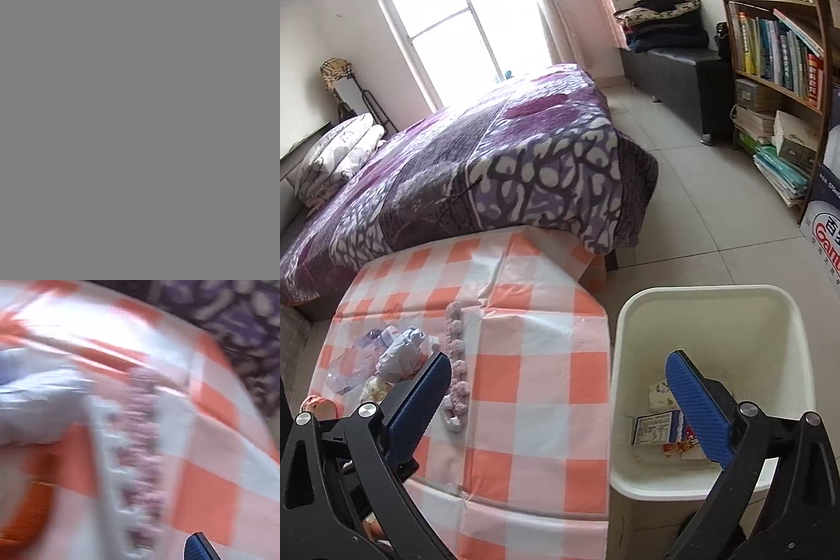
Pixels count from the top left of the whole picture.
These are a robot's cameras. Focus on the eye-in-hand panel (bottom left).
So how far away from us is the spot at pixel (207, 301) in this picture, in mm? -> 411 mm
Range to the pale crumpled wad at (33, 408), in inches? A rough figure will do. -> 7 in
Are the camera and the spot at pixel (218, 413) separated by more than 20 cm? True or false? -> true
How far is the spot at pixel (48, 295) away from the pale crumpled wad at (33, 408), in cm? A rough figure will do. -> 22 cm
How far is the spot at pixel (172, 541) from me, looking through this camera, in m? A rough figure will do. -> 0.20 m
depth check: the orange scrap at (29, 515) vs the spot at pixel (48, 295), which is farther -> the spot at pixel (48, 295)
